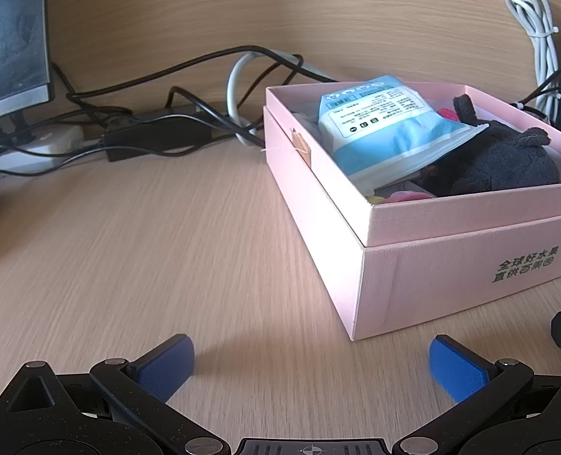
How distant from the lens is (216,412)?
128 millimetres

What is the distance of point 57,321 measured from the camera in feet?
0.554

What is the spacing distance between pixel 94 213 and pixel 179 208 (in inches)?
2.88

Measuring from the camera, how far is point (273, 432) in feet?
0.395

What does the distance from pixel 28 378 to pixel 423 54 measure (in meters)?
0.425

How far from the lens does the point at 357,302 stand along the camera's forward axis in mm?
141

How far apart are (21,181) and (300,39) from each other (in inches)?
13.50

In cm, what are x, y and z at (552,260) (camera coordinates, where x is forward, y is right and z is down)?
(15.4, 14.4, 1.5)

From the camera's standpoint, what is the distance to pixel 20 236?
0.242 m

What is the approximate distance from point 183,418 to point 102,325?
121 mm

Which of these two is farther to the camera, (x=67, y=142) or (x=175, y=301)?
(x=67, y=142)

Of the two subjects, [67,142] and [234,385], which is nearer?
[234,385]

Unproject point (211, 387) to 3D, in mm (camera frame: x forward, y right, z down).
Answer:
(138, -29, 65)

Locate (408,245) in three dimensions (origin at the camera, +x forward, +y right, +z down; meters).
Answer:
(0.124, 0.045, 0.006)

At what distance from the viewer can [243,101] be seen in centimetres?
38.4

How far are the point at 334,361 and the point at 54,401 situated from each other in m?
0.112

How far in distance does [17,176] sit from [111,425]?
410 millimetres

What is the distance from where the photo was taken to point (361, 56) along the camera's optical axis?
1.190 feet

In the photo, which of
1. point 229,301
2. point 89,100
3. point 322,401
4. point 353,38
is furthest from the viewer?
point 89,100

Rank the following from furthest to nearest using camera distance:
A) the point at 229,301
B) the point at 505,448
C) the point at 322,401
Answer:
the point at 229,301 > the point at 322,401 > the point at 505,448

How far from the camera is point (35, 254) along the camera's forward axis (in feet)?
0.727

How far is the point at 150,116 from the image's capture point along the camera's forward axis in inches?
13.83

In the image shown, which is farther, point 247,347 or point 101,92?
point 101,92
